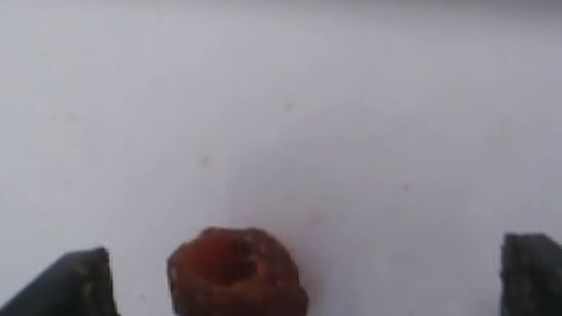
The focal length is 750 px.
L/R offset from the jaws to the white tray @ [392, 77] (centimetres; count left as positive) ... -1.6
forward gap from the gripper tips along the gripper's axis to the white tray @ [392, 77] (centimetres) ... 2.8
